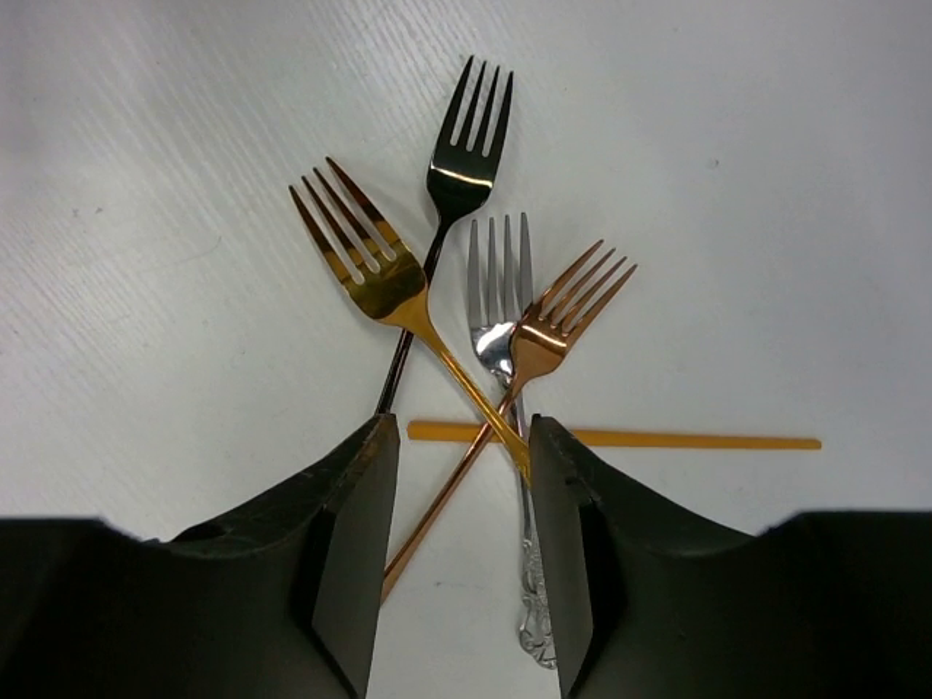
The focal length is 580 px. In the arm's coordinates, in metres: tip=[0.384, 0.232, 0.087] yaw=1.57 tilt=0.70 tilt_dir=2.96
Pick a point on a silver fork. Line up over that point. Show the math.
Silver fork: at (492, 326)
Spot straight below the gripper: (433, 363)
Gap right in the image ≈ 0.024 m
Gap up in the image ≈ 0.014 m
Image right, in the arm's axes = (cos(yaw), sin(yaw)) = (cos(1.57), sin(1.57)) = (0.001, 1.000)
Image up, in the arm's axes = (-sin(yaw), cos(yaw)) = (-1.000, 0.001)
Move = gap right × image right + gap up × image up = 0.024 × (0.001, 1.000) + 0.014 × (-1.000, 0.001) = (-0.014, 0.024) m
Goal = tip + move = (0.384, 0.232) + (-0.014, 0.024) = (0.370, 0.256) m
Length of the move = √((-0.014)² + 0.024²) = 0.028 m
Lined up before moving (within 0.02 m)? 0.028 ≥ 0.02, so no
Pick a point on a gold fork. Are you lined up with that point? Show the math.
Gold fork: at (389, 294)
Spot straight below the gripper: (433, 363)
Gap right in the image ≈ -0.017 m
Gap up in the image ≈ 0.029 m
Image right, in the arm's axes = (cos(yaw), sin(yaw)) = (cos(1.57), sin(1.57)) = (0.001, 1.000)
Image up, in the arm's axes = (-sin(yaw), cos(yaw)) = (-1.000, 0.001)
Move = gap right × image right + gap up × image up = -0.017 × (0.001, 1.000) + 0.029 × (-1.000, 0.001) = (-0.029, -0.017) m
Goal = tip + move = (0.384, 0.232) + (-0.029, -0.017) = (0.355, 0.215) m
Length of the move = √((-0.029)² + (-0.017)²) = 0.034 m
Lined up (within 0.02 m)? 0.034 ≥ 0.02, so no
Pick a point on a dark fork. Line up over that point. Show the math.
Dark fork: at (460, 174)
Spot straight below the gripper: (433, 363)
Gap right in the image ≈ 0.010 m
Gap up in the image ≈ 0.072 m
Image right, in the arm's axes = (cos(yaw), sin(yaw)) = (cos(1.57), sin(1.57)) = (0.001, 1.000)
Image up, in the arm's axes = (-sin(yaw), cos(yaw)) = (-1.000, 0.001)
Move = gap right × image right + gap up × image up = 0.010 × (0.001, 1.000) + 0.072 × (-1.000, 0.001) = (-0.072, 0.010) m
Goal = tip + move = (0.384, 0.232) + (-0.072, 0.010) = (0.312, 0.242) m
Length of the move = √((-0.072)² + 0.010²) = 0.073 m
Lined up before moving (within 0.02 m)? 0.073 ≥ 0.02, so no
